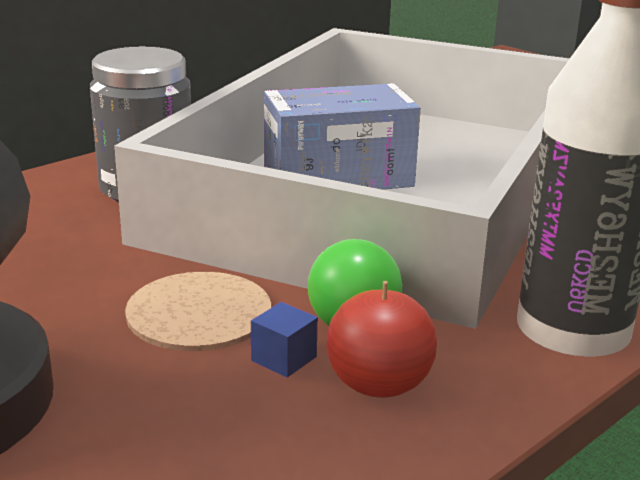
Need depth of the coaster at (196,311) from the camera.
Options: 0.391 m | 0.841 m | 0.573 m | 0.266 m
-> 0.573 m
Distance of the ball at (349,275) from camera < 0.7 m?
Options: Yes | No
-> Yes
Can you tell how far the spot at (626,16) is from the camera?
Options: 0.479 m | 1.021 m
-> 0.479 m
